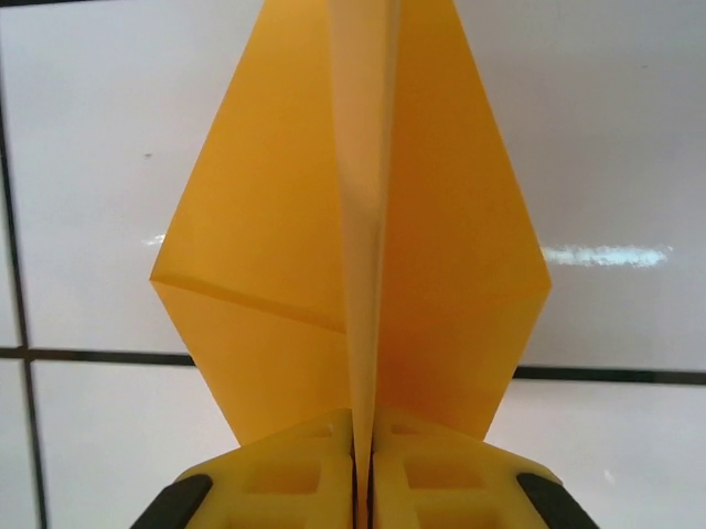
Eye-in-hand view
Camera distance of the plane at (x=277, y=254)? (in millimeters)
Approx. 98 millimeters

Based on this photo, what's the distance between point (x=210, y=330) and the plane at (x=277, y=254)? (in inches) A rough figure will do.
Approx. 1 inch

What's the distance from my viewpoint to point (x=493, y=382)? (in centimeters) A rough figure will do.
Approx. 10 centimeters

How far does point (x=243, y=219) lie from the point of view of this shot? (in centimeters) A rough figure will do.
Approx. 10 centimeters

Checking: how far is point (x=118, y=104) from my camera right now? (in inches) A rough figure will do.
Approx. 5 inches

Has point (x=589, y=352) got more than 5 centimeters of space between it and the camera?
Yep

